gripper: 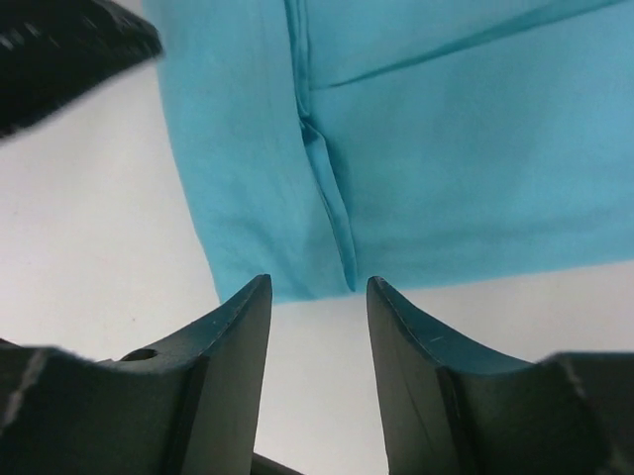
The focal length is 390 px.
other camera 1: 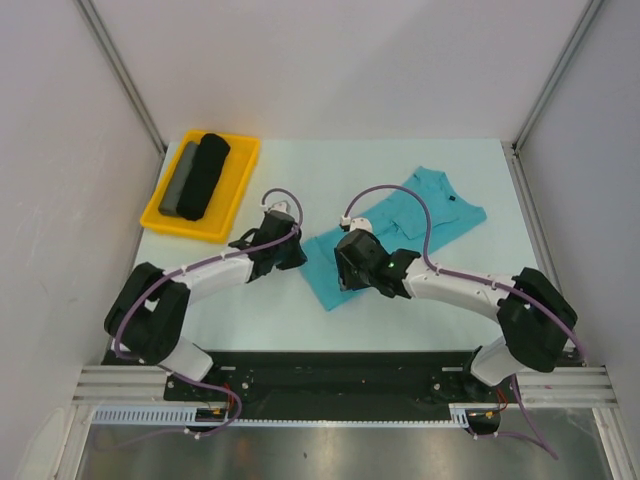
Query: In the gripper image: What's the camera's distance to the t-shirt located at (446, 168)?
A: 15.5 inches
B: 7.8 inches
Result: B
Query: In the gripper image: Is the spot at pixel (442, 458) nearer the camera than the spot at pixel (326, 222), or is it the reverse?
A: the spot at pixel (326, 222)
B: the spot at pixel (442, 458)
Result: B
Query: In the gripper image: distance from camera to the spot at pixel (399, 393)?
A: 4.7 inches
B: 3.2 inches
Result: B
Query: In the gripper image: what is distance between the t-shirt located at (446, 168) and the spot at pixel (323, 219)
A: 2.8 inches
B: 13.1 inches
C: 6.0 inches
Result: A
